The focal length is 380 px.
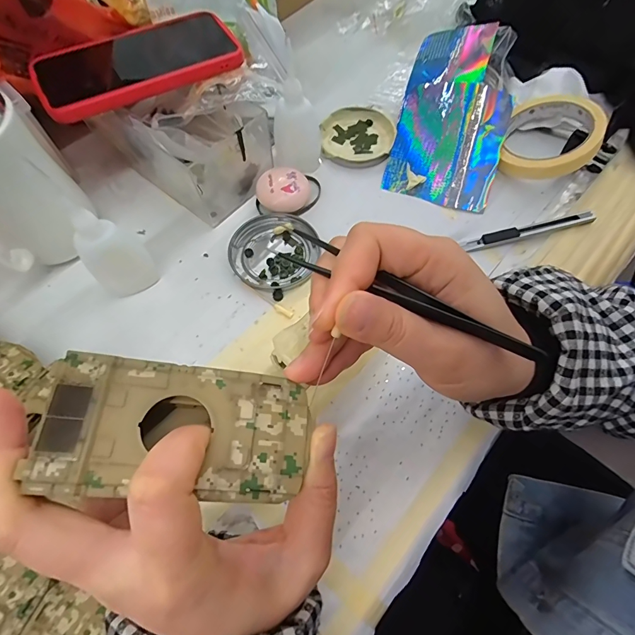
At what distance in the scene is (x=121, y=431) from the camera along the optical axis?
0.469 ft

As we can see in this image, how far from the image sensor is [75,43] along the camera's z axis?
357 millimetres

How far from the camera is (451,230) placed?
1.183ft

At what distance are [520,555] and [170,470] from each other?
0.403m

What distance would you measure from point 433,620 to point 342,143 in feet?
1.609

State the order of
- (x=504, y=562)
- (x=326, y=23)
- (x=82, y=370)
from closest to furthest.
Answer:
1. (x=82, y=370)
2. (x=504, y=562)
3. (x=326, y=23)

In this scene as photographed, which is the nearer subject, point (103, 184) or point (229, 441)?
point (229, 441)

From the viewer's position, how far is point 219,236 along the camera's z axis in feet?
1.185

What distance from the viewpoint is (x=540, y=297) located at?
0.654ft

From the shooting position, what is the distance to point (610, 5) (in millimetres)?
395

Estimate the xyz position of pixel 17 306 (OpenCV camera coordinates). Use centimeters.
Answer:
(-24.1, -0.8, 32.2)

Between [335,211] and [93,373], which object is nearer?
[93,373]

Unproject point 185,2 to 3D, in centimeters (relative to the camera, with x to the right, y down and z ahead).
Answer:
(-12.9, -31.1, 39.9)

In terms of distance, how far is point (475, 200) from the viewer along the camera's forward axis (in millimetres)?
364

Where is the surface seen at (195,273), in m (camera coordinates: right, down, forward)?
(-0.106, -0.038, 0.344)

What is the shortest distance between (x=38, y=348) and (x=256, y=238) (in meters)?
0.191

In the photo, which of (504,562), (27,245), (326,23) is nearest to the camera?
(27,245)

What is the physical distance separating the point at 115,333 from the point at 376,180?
0.276 meters

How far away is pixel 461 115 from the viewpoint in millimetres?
386

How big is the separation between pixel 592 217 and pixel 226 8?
42.0 centimetres

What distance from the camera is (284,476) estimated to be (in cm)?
15.0

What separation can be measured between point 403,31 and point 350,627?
24.16 inches
